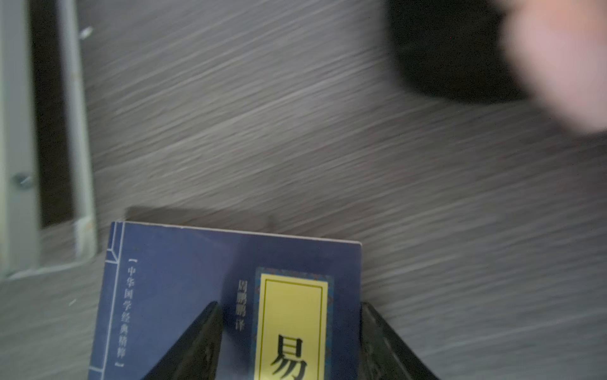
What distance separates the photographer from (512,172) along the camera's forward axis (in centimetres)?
9.2

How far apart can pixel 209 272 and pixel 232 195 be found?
0.119ft

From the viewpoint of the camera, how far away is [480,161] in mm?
94

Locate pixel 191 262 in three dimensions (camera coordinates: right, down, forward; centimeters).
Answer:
(-4.6, 3.1, 9.9)

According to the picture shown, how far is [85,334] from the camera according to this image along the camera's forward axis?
119mm

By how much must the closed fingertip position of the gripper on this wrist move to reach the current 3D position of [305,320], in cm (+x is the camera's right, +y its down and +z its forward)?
(0.7, -0.2, -0.9)

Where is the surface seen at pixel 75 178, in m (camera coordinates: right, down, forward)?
(-0.129, -0.008, 0.128)

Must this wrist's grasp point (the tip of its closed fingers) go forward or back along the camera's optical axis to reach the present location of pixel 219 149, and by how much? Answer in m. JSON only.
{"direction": "forward", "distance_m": 0.023}

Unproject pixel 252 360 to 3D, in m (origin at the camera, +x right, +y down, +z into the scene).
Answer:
(-0.015, 0.064, 0.087)

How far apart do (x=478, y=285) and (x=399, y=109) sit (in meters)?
0.079

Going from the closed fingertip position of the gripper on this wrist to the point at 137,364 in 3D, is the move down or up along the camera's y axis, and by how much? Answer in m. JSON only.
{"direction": "down", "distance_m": 0.025}

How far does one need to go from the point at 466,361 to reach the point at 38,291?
8.93 inches

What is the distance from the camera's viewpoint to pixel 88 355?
11.8 centimetres

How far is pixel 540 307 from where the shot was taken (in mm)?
84

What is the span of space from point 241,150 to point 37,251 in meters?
0.140

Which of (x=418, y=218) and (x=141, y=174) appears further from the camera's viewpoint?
(x=141, y=174)

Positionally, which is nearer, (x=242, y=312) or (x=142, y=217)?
(x=242, y=312)

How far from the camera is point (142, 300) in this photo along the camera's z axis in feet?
0.334

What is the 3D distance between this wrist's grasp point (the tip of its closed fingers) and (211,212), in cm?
6.1

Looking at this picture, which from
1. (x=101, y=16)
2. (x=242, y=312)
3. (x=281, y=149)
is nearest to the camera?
(x=242, y=312)

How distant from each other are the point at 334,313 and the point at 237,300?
1.62 inches

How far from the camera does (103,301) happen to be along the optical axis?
0.106m

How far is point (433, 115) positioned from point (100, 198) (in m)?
0.185

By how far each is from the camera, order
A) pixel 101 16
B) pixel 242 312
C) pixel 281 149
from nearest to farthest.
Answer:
1. pixel 242 312
2. pixel 281 149
3. pixel 101 16

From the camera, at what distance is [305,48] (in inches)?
4.55

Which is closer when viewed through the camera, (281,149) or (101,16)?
(281,149)

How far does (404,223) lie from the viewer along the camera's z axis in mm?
97
